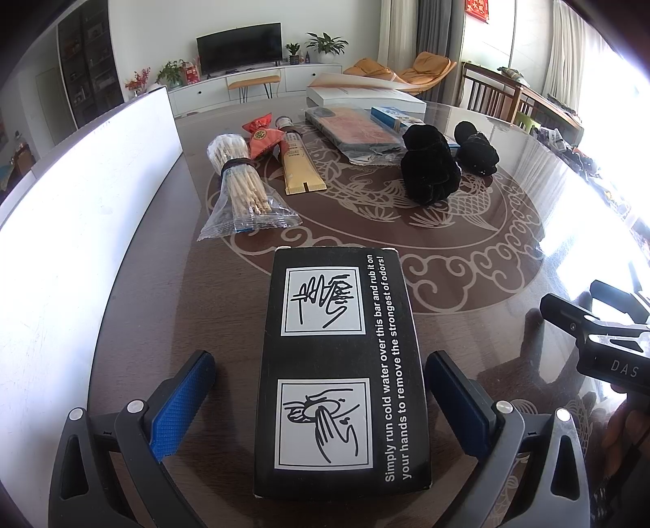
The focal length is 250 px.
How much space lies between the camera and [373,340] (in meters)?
0.088

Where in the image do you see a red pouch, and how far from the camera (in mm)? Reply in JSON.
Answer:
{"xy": [262, 136], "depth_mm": 220}

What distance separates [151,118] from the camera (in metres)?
0.175

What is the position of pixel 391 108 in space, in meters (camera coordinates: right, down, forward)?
(0.110, -0.258, 0.297)

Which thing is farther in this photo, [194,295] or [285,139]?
[285,139]

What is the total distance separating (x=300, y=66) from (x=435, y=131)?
2736 millimetres

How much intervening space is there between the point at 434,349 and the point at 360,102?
416 millimetres

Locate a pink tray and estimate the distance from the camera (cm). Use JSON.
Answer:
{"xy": [358, 132], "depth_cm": 25.1}

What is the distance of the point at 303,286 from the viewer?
101mm

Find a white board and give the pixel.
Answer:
(94, 211)

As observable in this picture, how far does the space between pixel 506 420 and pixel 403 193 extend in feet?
0.618

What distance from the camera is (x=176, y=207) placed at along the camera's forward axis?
0.635 feet

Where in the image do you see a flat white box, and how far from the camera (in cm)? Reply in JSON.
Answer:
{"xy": [366, 96], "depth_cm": 35.0}

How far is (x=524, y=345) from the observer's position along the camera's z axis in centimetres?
11.4

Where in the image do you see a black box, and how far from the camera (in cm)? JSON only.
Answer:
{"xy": [339, 370], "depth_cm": 8.2}

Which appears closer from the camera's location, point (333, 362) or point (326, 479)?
point (326, 479)

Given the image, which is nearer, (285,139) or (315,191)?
(315,191)

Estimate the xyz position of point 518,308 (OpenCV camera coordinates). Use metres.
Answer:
(0.138, 0.018, 0.130)

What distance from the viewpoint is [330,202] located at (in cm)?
18.8

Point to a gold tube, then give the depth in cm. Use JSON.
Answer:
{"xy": [299, 163], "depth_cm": 20.8}

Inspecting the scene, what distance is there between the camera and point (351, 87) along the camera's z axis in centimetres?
38.6

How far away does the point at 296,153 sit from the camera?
0.701ft

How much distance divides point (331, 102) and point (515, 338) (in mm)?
416
